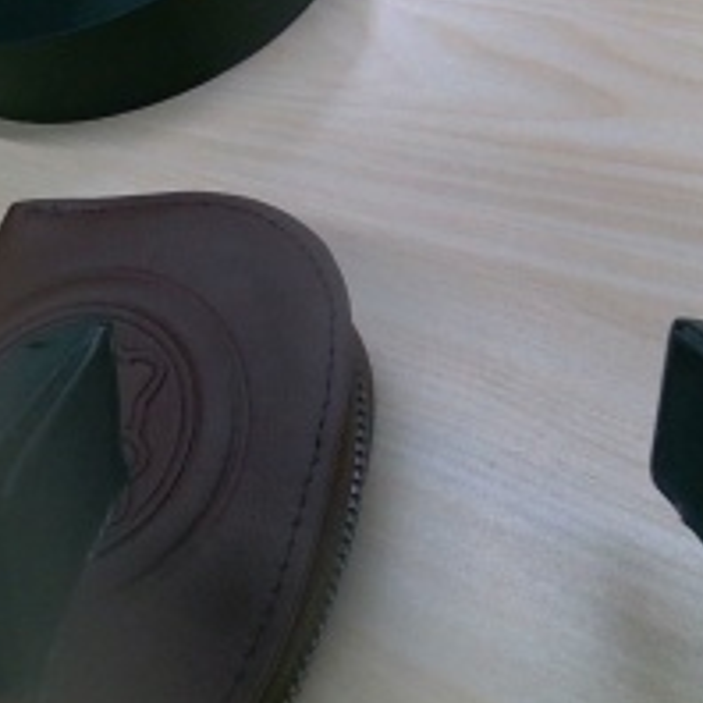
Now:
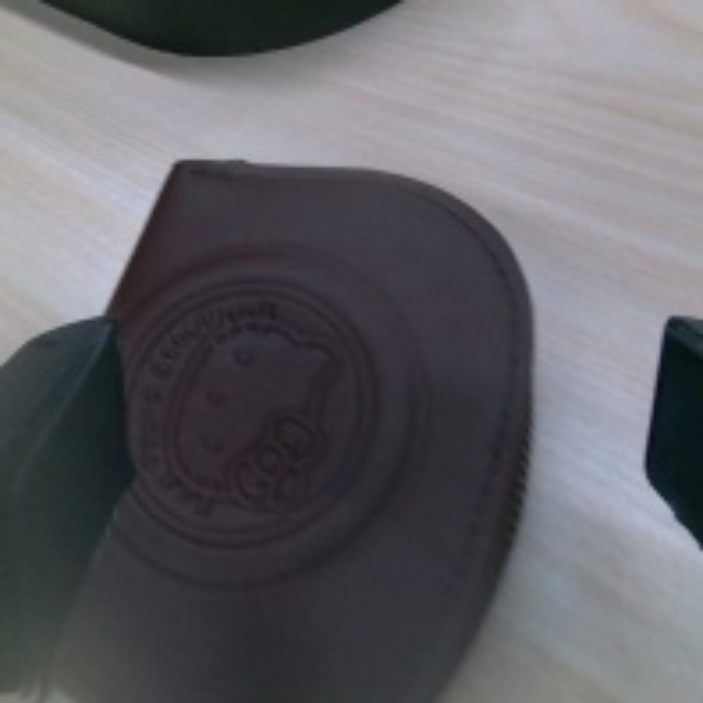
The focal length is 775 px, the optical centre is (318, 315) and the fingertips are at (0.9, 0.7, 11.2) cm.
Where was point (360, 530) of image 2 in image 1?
[183, 536]
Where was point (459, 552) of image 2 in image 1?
[285, 545]
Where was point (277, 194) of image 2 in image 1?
[106, 222]
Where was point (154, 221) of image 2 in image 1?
out of view
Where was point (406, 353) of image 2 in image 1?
[228, 358]
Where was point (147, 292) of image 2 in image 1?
out of view
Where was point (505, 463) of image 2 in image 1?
[327, 453]
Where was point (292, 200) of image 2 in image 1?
[120, 227]
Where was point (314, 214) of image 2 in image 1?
[140, 237]
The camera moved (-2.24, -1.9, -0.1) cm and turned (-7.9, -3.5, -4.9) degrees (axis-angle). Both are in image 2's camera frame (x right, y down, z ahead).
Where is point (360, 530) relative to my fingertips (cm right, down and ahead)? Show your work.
Same point in image 1: (183, 536)
Lens distortion: small
Corrected for the turn = (183, 536) rotated by (7.9, 3.5, 4.9) degrees = (221, 413)
Shift in x = 221 - 360 = -139 px
Pixels from centre = 221 - 318 = -97 px
Depth = (focal length * move right - pixels from centre * move ahead) / shift = (775 * (-2.24) - (-97) * (-0.1)) / (-139) = (-1736 - 9.7) / (-139) = -1745.7 / (-139) = 12.6 cm
Right of the camera = (x - centre x) * depth / focal length = (360 - 318) * 12.6 / 775 = 0.7 cm
Down from the camera = (y - centre y) * depth / focal length = (530 - 315) * 12.6 / 775 = 3.5 cm
Offset = (right, down, depth) - fingertips = (0.7, 3.5, 12.6) - (0.9, 0.7, 11.2) = (-0.2, 2.8, 1.4) cm
Between the fingers? no
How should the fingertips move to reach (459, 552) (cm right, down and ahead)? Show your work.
Same point in image 1: (285, 545)
Lens distortion: small
Corrected for the turn = (285, 545) rotated by (7.9, 3.5, 4.9) degrees = (318, 431)
Shift in x = 318 - 459 = -141 px
Pixels from centre = 318 - 318 = 0 px
Depth = (focal length * move right - pixels from centre * move ahead) / shift = (775 * (-2.24) - 0 * (-0.1)) / (-141) = (-1736 - 0) / (-141) = -1736 / (-141) = 12.3 cm
Right of the camera = (x - centre x) * depth / focal length = (459 - 318) * 12.3 / 775 = 2.2 cm
Down from the camera = (y - centre y) * depth / focal length = (552 - 315) * 12.3 / 775 = 3.8 cm
Offset = (right, down, depth) - fingertips = (2.2, 3.8, 12.3) - (0.9, 0.7, 11.2) = (1.3, 3.1, 1.1) cm
Between the fingers? no
